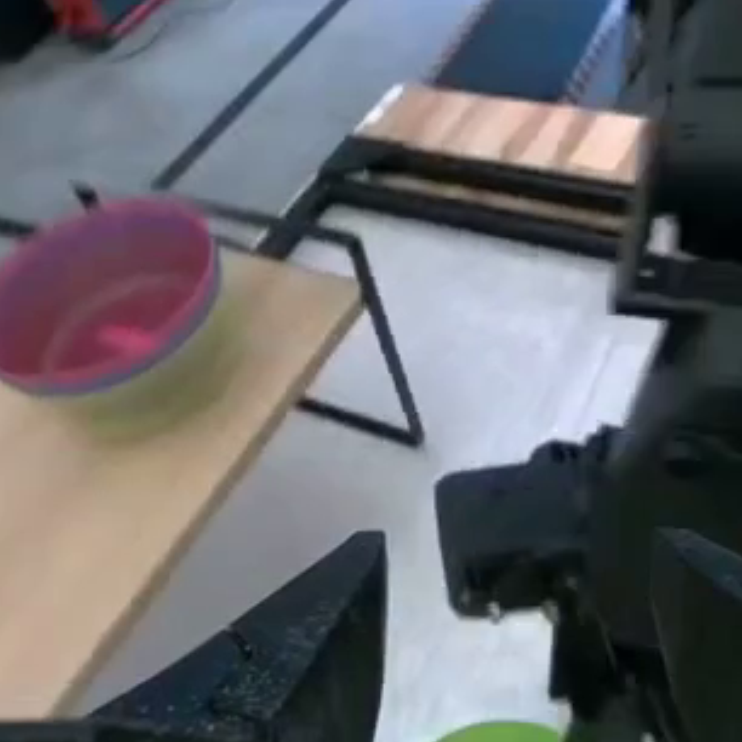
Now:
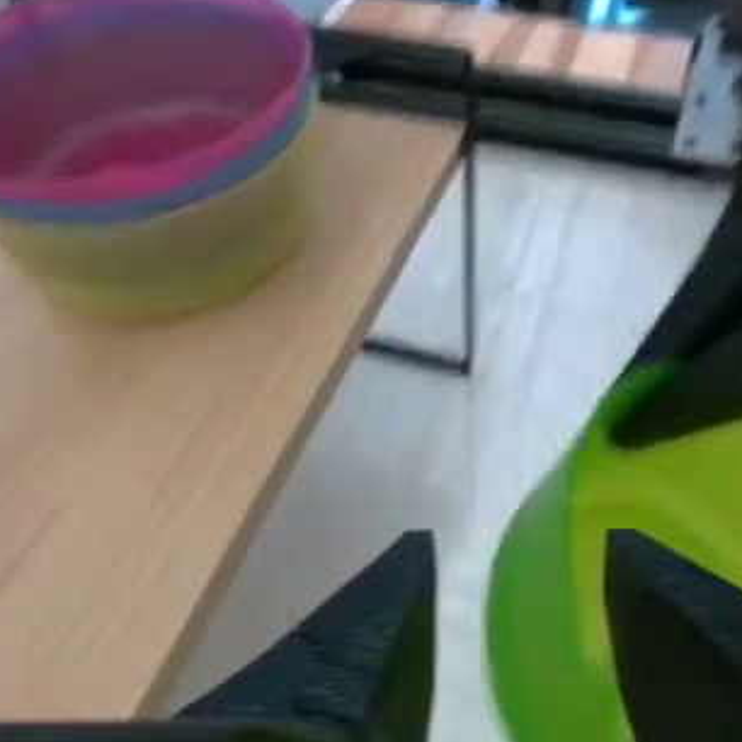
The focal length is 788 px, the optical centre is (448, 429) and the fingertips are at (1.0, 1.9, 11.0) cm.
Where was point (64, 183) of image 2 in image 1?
[60, 372]
